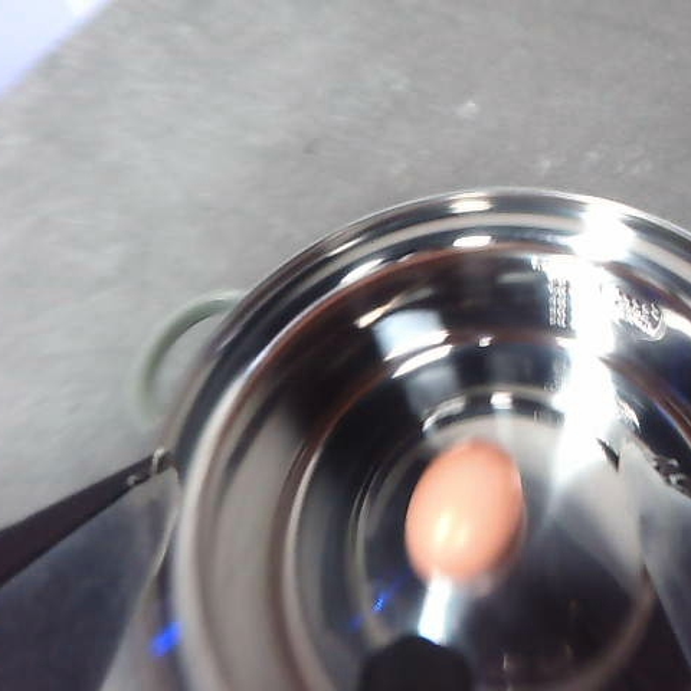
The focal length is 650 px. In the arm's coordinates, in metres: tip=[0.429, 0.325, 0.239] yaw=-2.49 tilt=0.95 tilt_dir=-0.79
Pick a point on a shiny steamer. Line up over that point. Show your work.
Shiny steamer: pixel (481, 202)
Going straight down, the gripper lands at: (472, 613)
Gap right in the picture ≈ 0.019 m
Gap up in the picture ≈ 0.127 m
Picture right, in the arm's axes = (cos(yaw), sin(yaw)) = (cos(-2.49), sin(-2.49)) = (-0.795, -0.606)
Picture up, in the arm's axes = (-sin(yaw), cos(yaw)) = (0.606, -0.795)
Move = gap right · picture right + gap up · picture up = 0.019 · (-0.795, -0.606) + 0.127 · (0.606, -0.795) = (0.062, -0.112) m
Goal = tip + move = (0.429, 0.325) + (0.062, -0.112) = (0.491, 0.213) m
Distance to move = √(0.062² + (-0.112)²) = 0.128 m
Lined up already (within 0.02 m)? 0.128 ≥ 0.02, so no
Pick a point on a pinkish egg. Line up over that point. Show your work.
Pinkish egg: pixel (465, 510)
Going straight down, the gripper lands at: (472, 613)
Gap right in the picture ≈ 0.002 m
Gap up in the picture ≈ 0.030 m
Picture right, in the arm's axes = (cos(yaw), sin(yaw)) = (cos(-2.49), sin(-2.49)) = (-0.795, -0.606)
Picture up, in the arm's axes = (-sin(yaw), cos(yaw)) = (0.606, -0.795)
Move = gap right · picture right + gap up · picture up = 0.002 · (-0.795, -0.606) + 0.030 · (0.606, -0.795) = (0.017, -0.025) m
Goal = tip + move = (0.429, 0.325) + (0.017, -0.025) = (0.446, 0.300) m
Distance to move = √(0.017² + (-0.025)²) = 0.030 m
Lined up already (within 0.02 m)? 0.030 ≥ 0.02, so no
